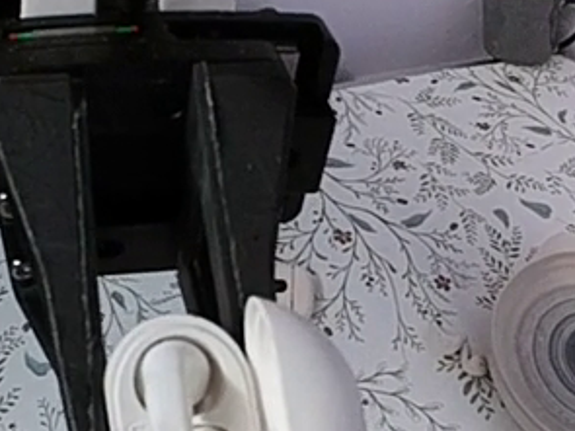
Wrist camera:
[INFO] the spot at pixel (223, 240) camera distance (centimetres): 12
[INFO] distance the spot at pixel (236, 182) to the spot at pixel (558, 28) (centimetres): 72
[INFO] Distance (the spot at pixel (338, 32), the spot at pixel (223, 240)) (centimetres): 65
[INFO] extra camera distance the spot at pixel (558, 28) compared to the spot at pixel (513, 295) (centimetres): 25
